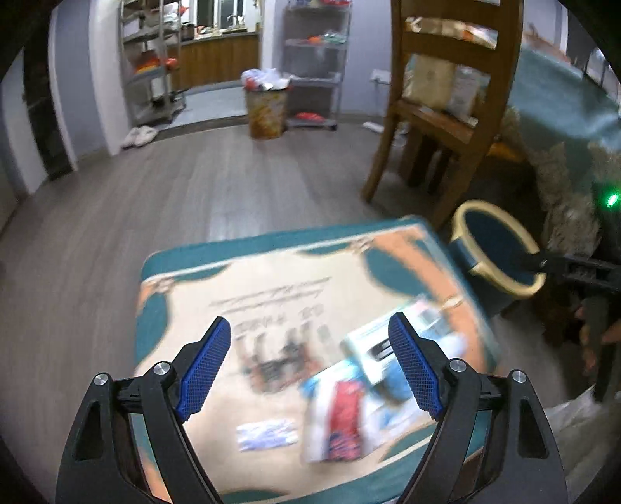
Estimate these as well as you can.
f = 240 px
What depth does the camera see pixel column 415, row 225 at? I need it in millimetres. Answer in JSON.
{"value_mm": 426}
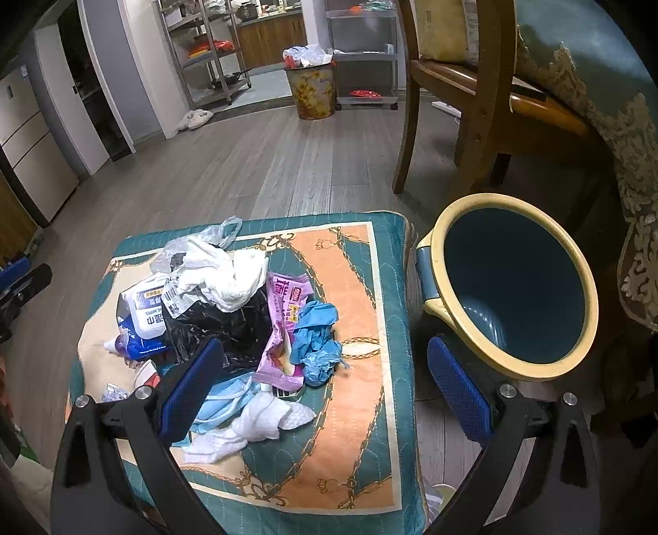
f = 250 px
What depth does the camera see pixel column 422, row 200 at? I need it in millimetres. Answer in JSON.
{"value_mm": 688}
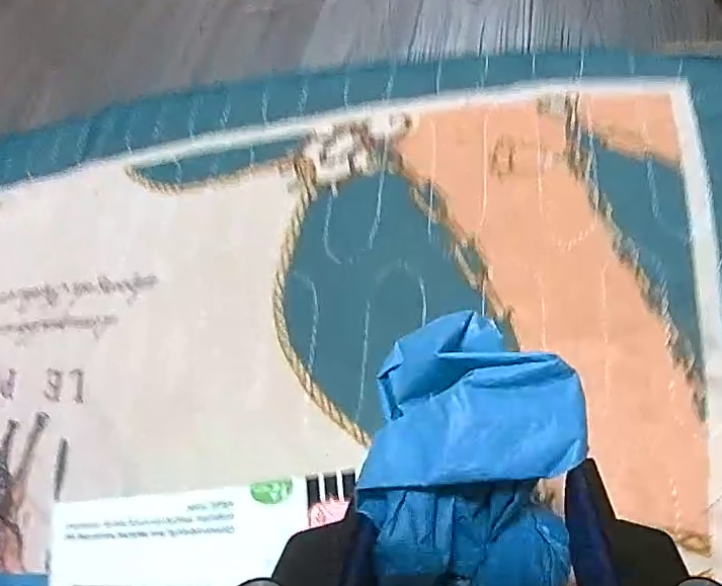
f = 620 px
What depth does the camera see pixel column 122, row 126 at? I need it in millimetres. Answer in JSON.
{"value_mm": 291}
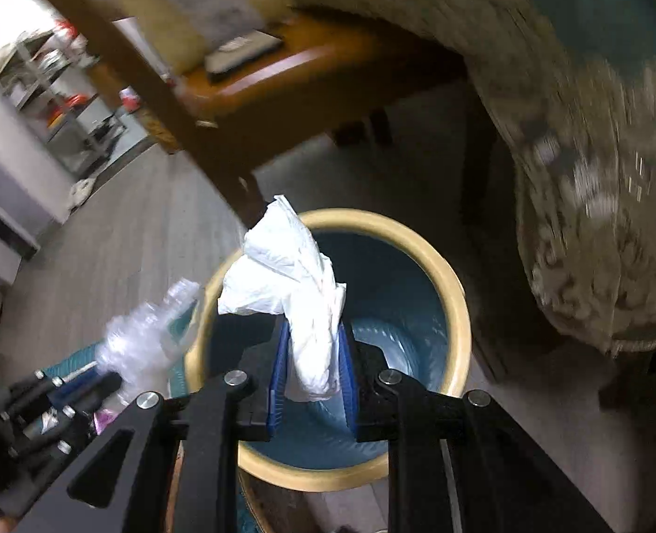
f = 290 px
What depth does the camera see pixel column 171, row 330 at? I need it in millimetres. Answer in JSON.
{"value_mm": 160}
